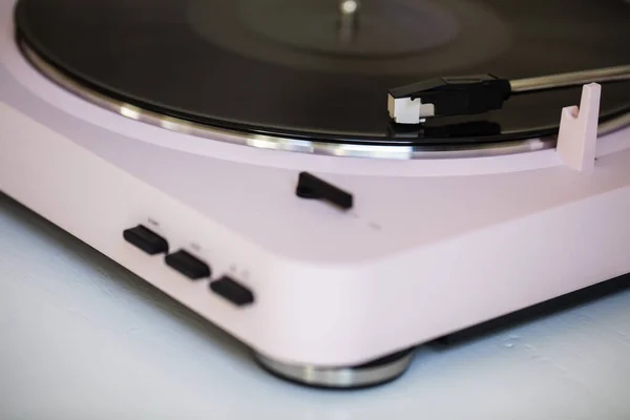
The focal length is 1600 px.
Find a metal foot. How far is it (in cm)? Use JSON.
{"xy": [341, 374], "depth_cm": 53.4}
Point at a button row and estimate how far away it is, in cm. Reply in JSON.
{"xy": [188, 265], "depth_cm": 52.1}
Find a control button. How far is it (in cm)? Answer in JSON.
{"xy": [188, 265], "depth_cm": 52.1}
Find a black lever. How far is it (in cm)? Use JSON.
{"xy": [322, 191], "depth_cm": 52.5}
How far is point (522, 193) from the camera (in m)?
0.54
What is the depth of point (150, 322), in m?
0.57
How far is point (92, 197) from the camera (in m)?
0.56
